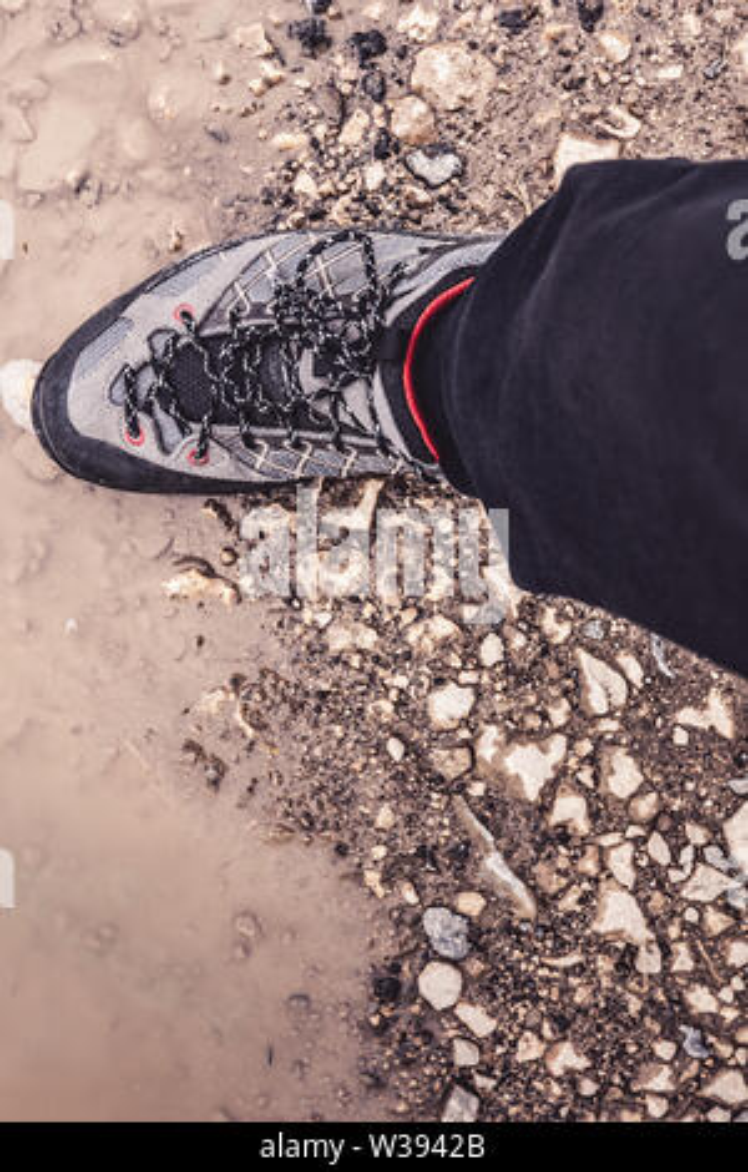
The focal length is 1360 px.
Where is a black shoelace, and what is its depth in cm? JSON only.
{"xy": [290, 340], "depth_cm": 59.1}
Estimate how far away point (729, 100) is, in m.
0.614
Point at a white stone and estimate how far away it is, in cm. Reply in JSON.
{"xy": [455, 78], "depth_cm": 62.0}
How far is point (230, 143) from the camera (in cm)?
62.7
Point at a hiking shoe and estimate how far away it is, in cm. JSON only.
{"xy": [258, 365], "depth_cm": 59.4}
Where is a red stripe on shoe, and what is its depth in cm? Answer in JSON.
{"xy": [412, 357], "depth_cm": 54.7}
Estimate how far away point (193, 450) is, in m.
0.609
